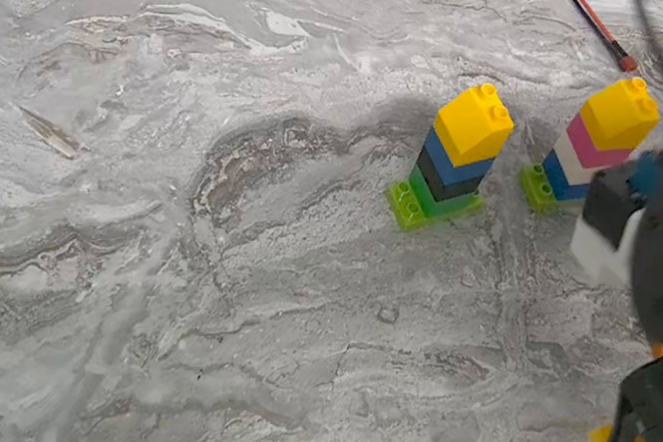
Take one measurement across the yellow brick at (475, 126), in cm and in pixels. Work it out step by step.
Physical size ≈ 4.2 cm
Endpoints: (442, 143), (507, 110)
Apparent size = √((507 - 442)² + (143 - 110)²) = 73 px
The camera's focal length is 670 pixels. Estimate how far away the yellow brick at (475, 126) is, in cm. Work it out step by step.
Depth = focal length · physical size / apparent size = 670 · 4.2 / 73 = 38.5 cm
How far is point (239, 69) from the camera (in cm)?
49.1
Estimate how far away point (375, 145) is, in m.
0.482
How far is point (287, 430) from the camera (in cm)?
37.2
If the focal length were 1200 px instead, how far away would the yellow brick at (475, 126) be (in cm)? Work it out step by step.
Depth = focal length · physical size / apparent size = 1200 · 4.2 / 73 = 69.0 cm
